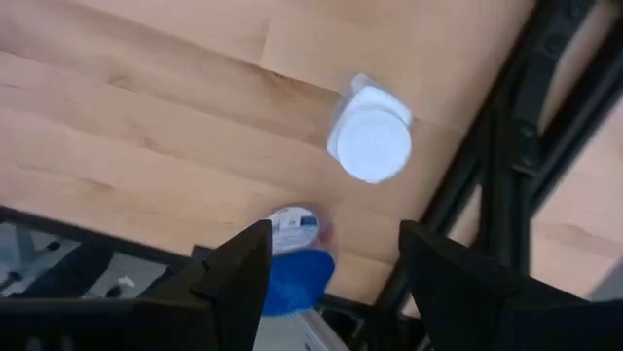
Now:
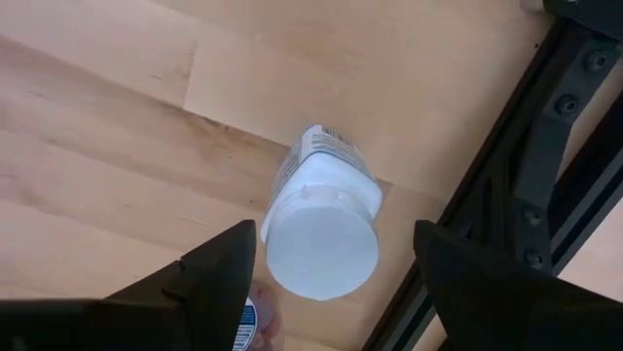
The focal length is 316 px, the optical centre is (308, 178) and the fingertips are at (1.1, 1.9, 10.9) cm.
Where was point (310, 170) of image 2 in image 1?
[362, 96]
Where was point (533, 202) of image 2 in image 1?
[528, 119]
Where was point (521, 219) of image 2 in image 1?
[518, 133]
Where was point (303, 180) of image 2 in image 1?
[358, 102]
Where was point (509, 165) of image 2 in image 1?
[509, 94]
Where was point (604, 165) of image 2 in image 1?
[587, 99]
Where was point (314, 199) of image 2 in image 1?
[368, 111]
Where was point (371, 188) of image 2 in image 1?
[404, 106]
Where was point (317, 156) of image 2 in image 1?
[366, 88]
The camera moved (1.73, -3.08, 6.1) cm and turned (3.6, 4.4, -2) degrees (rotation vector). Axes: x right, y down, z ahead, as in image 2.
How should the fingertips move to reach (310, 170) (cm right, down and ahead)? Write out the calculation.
In image 1: (362, 96)
Lens distortion: small
Without the rotation = (362, 96) rotated by (-3.6, -4.4, 2) degrees = (339, 119)
Disparity in y = 119 − 170 = -51 px
Pixels from centre = 119 − 178 = -59 px
Depth = (focal length × move down − pixels from centre × move ahead) ÷ disparity = (316 × (-3.08) − (-59) × 6.1) ÷ (-51) = (-973.28 − (-359.9)) ÷ (-51) = -613.38 ÷ (-51) = 12.0 cm
Right of the camera = (x − centre x) × depth ÷ focal length = (310 − 308) × 12.0 ÷ 316 = 0.1 cm
Down from the camera = (y − centre y) × depth ÷ focal length = (170 − 178) × 12.0 ÷ 316 = -0.3 cm
Offset = (right, down, depth) − fingertips = (0.1, -0.3, 12.0) − (1.1, 1.9, 10.9) = (-1.0, -2.2, 1.1) cm
Between the fingers? no
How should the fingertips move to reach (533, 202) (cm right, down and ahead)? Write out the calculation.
In image 1: (528, 119)
Lens distortion: small
Without the rotation = (528, 119) rotated by (-3.6, -4.4, 2) degrees = (493, 149)
Disparity in y = 149 − 202 = -53 px
Pixels from centre = 149 − 178 = -29 px
Depth = (focal length × move down − pixels from centre × move ahead) ÷ disparity = (316 × (-3.08) − (-29) × 6.1) ÷ (-53) = (-973.28 − (-176.9)) ÷ (-53) = -796.38 ÷ (-53) = 15.0 cm
Right of the camera = (x − centre x) × depth ÷ focal length = (533 − 308) × 15.0 ÷ 316 = 10.7 cm
Down from the camera = (y − centre y) × depth ÷ focal length = (202 − 178) × 15.0 ÷ 316 = 1.1 cm
Offset = (right, down, depth) − fingertips = (10.7, 1.1, 15.0) − (1.1, 1.9, 10.9) = (9.6, -0.8, 4.1) cm
Between the fingers? no
